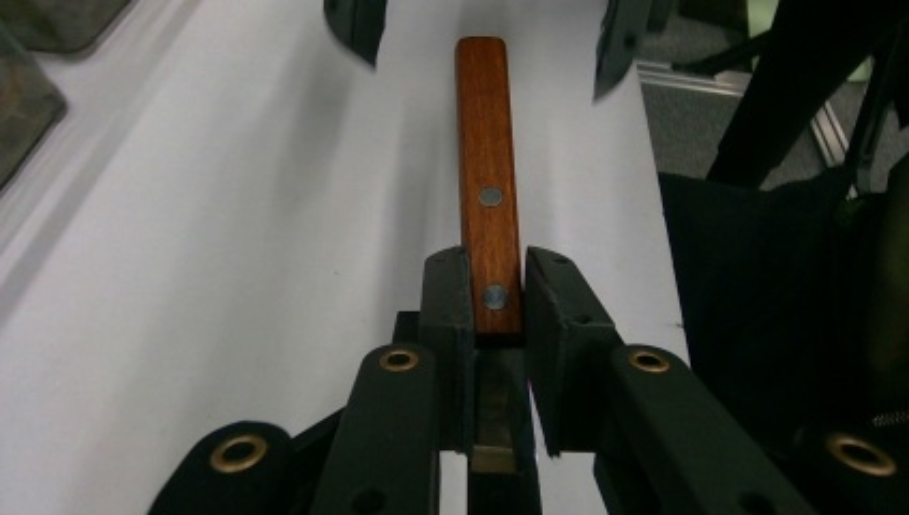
**I'd like the distance from the camera to the brown wooden handle. In millimeters, please.**
Around 94 mm.

**In the real world, how wide is the brown wooden handle? In millimeters, please.**
Approximately 11 mm.

